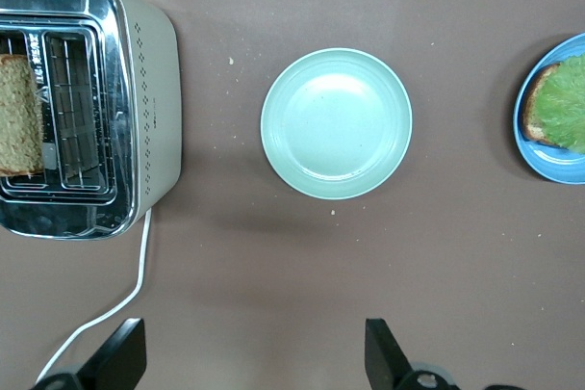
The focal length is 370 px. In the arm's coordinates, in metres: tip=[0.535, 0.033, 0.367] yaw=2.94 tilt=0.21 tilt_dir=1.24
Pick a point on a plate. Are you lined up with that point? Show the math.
Plate: pixel (336, 122)
Where the gripper would land: (279, 153)
Error right in the image: about 0.078 m
Error up in the image: about 0.039 m
Image right, in the arm's axes = (cos(yaw), sin(yaw)) = (cos(2.94), sin(2.94)) = (-0.980, 0.200)
Image up, in the arm's axes = (-sin(yaw), cos(yaw)) = (-0.200, -0.980)
Move = error right * image right + error up * image up = 0.078 * (-0.980, 0.200) + 0.039 * (-0.200, -0.980) = (-0.084, -0.023) m
Target = tip + move = (0.535, 0.033) + (-0.084, -0.023) = (0.451, 0.010) m
Length of the move = sqrt((-0.084)^2 + (-0.023)^2) = 0.087 m
Lined up (within 0.02 m)? 0.087 >= 0.02, so no
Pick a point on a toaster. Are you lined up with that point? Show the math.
Toaster: pixel (98, 46)
Where the gripper would land: (279, 153)
Error right in the image: about -0.148 m
Error up in the image: about 0.131 m
Image right, in the arm's axes = (cos(yaw), sin(yaw)) = (cos(2.94), sin(2.94)) = (-0.980, 0.200)
Image up, in the arm's axes = (-sin(yaw), cos(yaw)) = (-0.200, -0.980)
Move = error right * image right + error up * image up = -0.148 * (-0.980, 0.200) + 0.131 * (-0.200, -0.980) = (0.119, -0.158) m
Target = tip + move = (0.535, 0.033) + (0.119, -0.158) = (0.654, -0.125) m
Length of the move = sqrt(0.119^2 + (-0.158)^2) = 0.198 m
Lined up (within 0.02 m)? 0.198 >= 0.02, so no
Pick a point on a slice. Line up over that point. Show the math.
Slice: pixel (4, 104)
Where the gripper would land: (279, 153)
Error right in the image: about -0.231 m
Error up in the image: about 0.085 m
Image right, in the arm's axes = (cos(yaw), sin(yaw)) = (cos(2.94), sin(2.94)) = (-0.980, 0.200)
Image up, in the arm's axes = (-sin(yaw), cos(yaw)) = (-0.200, -0.980)
Move = error right * image right + error up * image up = -0.231 * (-0.980, 0.200) + 0.085 * (-0.200, -0.980) = (0.209, -0.130) m
Target = tip + move = (0.535, 0.033) + (0.209, -0.130) = (0.744, -0.097) m
Length of the move = sqrt(0.209^2 + (-0.130)^2) = 0.246 m
Lined up already (within 0.02 m)? 0.246 >= 0.02, so no
